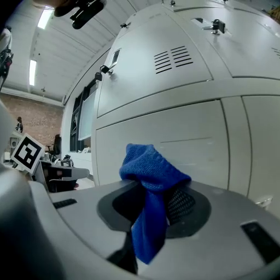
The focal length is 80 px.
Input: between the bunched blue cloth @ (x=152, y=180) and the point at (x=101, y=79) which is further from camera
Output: The point at (x=101, y=79) is the more distant one.
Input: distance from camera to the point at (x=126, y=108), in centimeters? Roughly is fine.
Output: 15 cm.
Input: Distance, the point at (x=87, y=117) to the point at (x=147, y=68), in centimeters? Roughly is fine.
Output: About 253 cm, straight-line.
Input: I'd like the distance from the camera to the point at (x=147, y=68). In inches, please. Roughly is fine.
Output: The point at (x=147, y=68) sits about 5 in away.
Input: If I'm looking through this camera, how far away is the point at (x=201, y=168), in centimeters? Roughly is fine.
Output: Approximately 8 cm.
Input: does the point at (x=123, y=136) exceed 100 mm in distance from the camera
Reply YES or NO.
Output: YES
